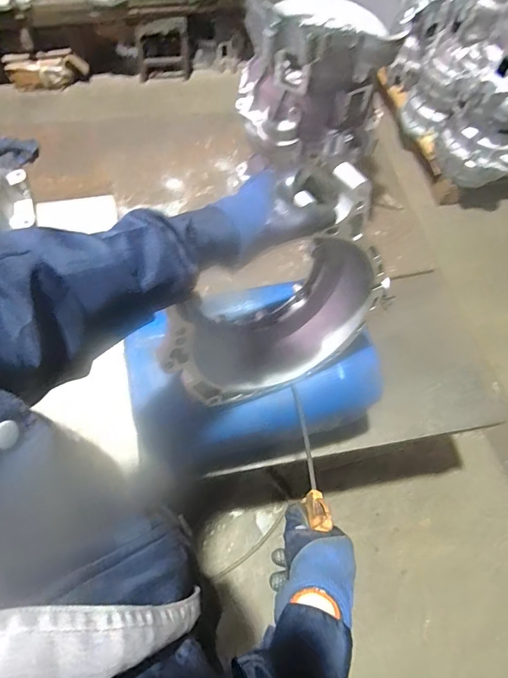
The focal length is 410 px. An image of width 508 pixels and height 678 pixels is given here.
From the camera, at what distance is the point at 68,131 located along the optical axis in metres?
1.295

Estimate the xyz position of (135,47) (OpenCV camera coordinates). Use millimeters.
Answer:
(-597, -1467, 2072)

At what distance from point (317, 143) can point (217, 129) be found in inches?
22.55

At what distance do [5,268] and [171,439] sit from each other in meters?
0.477

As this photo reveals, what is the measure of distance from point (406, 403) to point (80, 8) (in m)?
2.107

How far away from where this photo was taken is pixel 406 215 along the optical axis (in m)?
1.193

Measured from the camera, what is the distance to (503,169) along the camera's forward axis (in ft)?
5.031

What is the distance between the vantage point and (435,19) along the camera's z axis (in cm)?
158.5

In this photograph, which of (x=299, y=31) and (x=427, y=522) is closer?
(x=299, y=31)

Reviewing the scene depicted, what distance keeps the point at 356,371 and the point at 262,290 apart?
23.8 cm

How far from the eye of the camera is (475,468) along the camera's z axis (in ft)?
4.319

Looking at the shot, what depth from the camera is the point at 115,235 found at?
0.354m

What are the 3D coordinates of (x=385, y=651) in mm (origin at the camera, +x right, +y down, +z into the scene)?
(358, 850, 1123)

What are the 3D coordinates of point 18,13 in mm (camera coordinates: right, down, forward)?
(-1008, -1391, 1762)

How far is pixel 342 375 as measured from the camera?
734 mm

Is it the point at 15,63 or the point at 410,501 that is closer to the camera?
the point at 410,501

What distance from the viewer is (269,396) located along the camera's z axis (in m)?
0.706

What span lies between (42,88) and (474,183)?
2049 mm

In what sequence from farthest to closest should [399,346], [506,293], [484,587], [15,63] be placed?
1. [15,63]
2. [506,293]
3. [484,587]
4. [399,346]

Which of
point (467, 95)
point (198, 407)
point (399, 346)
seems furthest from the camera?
point (467, 95)

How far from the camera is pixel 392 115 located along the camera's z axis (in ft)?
6.406

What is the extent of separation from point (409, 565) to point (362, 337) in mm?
835

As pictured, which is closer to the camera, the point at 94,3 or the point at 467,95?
the point at 467,95
